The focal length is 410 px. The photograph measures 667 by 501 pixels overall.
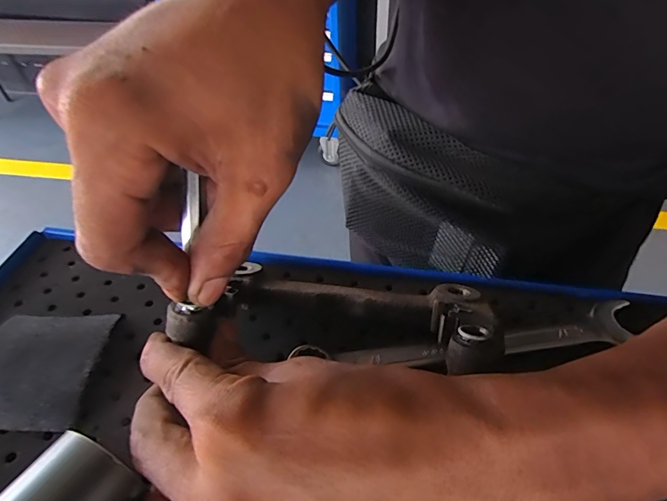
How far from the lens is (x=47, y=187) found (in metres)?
1.90

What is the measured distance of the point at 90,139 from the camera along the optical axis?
12.4 cm

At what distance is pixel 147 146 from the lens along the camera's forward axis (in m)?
0.13

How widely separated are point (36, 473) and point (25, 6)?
2.62 meters

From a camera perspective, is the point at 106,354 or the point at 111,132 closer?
the point at 111,132

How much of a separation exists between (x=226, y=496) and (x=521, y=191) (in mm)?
288

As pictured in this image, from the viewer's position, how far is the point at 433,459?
5.19 inches

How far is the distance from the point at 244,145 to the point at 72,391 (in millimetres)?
163

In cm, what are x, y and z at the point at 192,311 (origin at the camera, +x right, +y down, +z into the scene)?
(-6.5, 2.8, 19.4)

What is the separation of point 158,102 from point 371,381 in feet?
0.38

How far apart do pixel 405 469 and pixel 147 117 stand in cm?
13.7

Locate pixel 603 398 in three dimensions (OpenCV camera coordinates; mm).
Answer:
(98, 53, 142)

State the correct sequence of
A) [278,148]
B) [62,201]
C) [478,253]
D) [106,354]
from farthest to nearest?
[62,201]
[478,253]
[106,354]
[278,148]

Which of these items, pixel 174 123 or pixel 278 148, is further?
pixel 278 148

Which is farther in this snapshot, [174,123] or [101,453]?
[101,453]

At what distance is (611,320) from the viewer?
0.756ft

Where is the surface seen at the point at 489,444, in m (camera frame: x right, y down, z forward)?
(0.053, 0.065, 0.135)

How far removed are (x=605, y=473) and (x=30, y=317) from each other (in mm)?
296

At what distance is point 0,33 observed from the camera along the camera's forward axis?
1894 mm

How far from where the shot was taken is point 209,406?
0.14 m

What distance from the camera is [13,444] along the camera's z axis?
207mm

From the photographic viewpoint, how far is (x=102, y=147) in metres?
0.13

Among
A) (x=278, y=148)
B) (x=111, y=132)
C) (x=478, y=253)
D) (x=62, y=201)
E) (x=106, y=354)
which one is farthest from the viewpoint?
(x=62, y=201)
